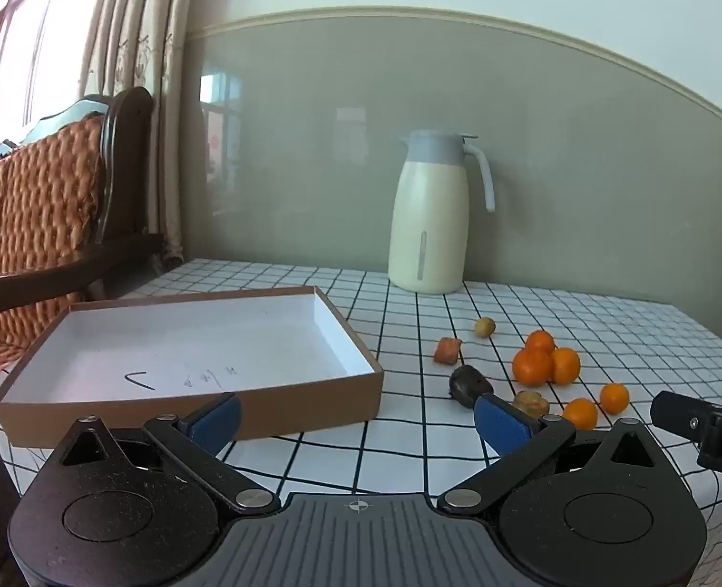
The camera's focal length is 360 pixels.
Input: 50 centimeters — is the spot at pixel (x=578, y=416) closer than that to the camera?
Output: yes
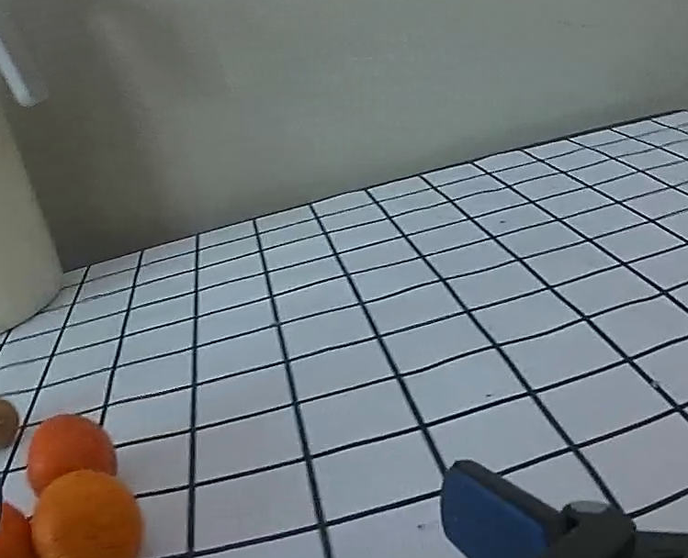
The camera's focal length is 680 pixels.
Input: 110 centimeters — is the spot at pixel (x=497, y=79) closer than that to the camera?
Output: yes
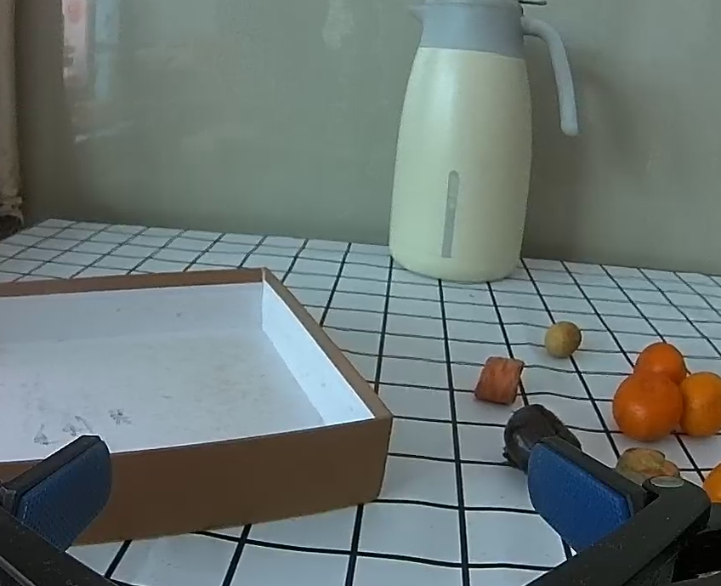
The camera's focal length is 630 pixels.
Input: 18 centimeters — is the spot at pixel (x=636, y=396) closer than that to the camera?
Output: no
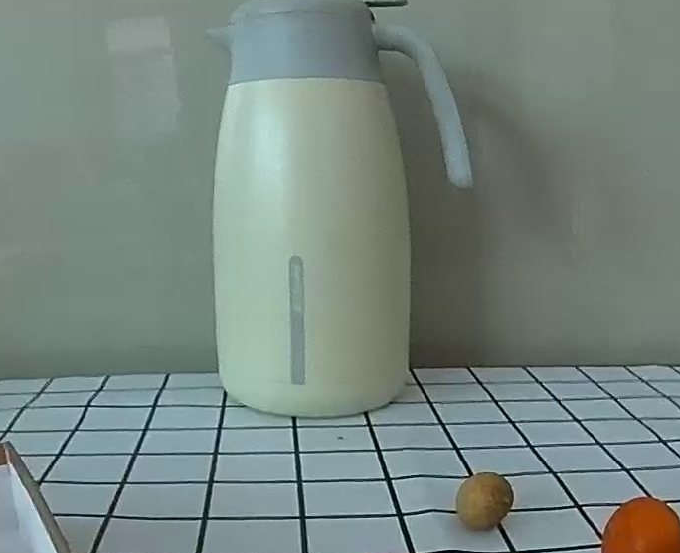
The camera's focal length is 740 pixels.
Input: 100 centimeters — is the spot at pixel (x=20, y=113) closer than that to the camera?
Output: yes
